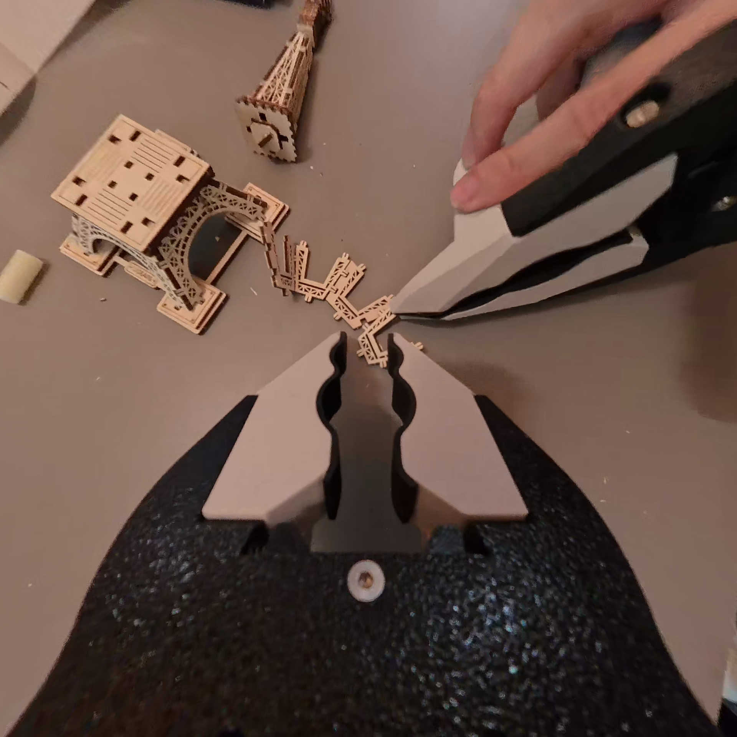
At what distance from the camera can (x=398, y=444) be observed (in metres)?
0.080

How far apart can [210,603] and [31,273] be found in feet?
0.643

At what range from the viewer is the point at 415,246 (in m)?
0.170

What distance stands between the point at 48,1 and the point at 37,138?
7.1cm

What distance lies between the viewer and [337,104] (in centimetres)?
17.9

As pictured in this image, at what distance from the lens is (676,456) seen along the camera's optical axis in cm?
15.9

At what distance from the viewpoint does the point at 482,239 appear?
10.7 cm

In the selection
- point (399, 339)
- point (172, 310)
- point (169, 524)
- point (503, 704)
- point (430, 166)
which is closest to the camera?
point (503, 704)

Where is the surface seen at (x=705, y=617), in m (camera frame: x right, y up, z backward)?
(0.163, -0.120, -0.149)

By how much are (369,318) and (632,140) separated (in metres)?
0.111

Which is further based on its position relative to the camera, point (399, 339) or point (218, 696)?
point (399, 339)

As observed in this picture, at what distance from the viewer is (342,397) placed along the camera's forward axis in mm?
157

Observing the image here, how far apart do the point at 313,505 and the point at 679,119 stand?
0.390ft

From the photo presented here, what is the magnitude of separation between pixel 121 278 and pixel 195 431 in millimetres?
89

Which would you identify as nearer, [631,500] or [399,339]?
[399,339]

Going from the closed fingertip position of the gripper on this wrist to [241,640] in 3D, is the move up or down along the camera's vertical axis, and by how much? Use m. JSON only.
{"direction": "down", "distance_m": 0.053}

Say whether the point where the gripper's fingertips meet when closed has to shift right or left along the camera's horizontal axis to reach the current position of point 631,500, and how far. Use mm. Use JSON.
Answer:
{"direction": "right", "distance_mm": 132}

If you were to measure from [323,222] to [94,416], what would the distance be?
0.151 m

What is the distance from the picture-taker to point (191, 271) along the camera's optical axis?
162 millimetres

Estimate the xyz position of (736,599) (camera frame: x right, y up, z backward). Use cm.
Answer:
(18.0, -11.3, -15.1)

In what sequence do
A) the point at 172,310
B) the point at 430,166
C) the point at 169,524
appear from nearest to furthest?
the point at 169,524 < the point at 172,310 < the point at 430,166

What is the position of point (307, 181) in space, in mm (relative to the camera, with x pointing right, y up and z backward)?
(-34, 104, -172)

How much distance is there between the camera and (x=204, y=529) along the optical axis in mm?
61

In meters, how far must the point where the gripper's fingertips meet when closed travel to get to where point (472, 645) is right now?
0.122

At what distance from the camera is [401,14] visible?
0.190m

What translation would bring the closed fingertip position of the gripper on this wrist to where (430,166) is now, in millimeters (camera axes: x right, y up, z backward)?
(36, 101, -24)

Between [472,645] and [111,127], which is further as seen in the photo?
[111,127]
